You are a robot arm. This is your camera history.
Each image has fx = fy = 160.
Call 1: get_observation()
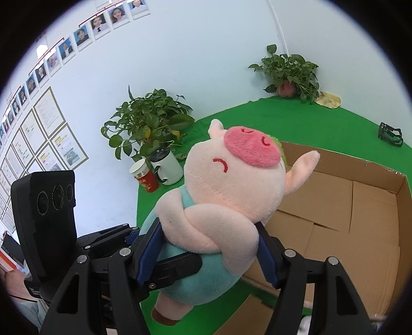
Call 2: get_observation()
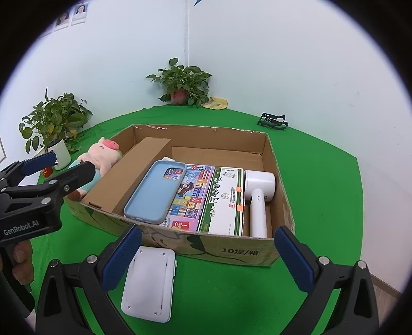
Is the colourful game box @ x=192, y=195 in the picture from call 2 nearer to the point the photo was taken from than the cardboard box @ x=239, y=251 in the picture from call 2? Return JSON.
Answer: {"answer": false}
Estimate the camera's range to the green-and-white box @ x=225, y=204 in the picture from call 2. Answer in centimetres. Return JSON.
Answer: {"answer_cm": 24.9}
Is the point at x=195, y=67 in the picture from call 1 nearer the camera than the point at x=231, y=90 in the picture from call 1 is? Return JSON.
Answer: {"answer": true}
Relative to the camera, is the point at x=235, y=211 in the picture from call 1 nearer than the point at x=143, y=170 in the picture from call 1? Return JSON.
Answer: {"answer": true}
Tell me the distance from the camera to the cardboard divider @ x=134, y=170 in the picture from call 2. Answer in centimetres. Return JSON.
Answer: {"answer_cm": 28.4}
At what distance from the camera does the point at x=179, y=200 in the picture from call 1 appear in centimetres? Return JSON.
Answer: {"answer_cm": 10.5}
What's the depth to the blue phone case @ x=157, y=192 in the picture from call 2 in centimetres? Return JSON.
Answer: {"answer_cm": 26.5}
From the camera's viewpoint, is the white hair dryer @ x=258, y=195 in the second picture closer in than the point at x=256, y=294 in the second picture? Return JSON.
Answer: {"answer": false}
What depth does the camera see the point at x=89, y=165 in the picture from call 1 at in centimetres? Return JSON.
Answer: {"answer_cm": 90.6}
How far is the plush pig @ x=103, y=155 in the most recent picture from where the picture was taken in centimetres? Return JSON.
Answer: {"answer_cm": 28.3}
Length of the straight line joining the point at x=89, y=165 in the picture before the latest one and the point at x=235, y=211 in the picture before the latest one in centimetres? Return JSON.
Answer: {"answer_cm": 119.3}
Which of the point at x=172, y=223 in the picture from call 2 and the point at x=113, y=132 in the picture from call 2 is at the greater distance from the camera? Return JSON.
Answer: {"answer": "point at x=113, y=132 in the picture from call 2"}
